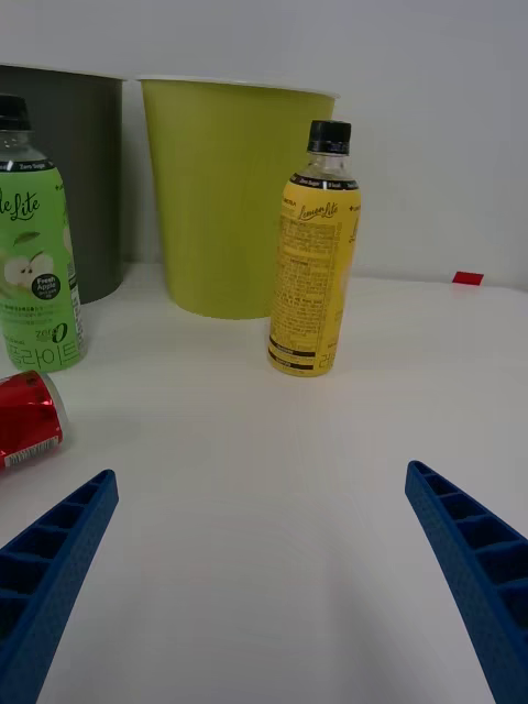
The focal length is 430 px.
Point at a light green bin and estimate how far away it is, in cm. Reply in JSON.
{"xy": [226, 191], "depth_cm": 40.9}
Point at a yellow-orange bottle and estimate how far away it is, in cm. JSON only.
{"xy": [312, 252], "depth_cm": 33.1}
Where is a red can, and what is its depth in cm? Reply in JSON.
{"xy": [25, 419], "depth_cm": 25.7}
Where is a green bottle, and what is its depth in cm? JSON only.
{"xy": [34, 275], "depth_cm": 32.5}
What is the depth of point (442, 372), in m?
0.42
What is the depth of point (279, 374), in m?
0.40
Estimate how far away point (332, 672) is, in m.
0.19
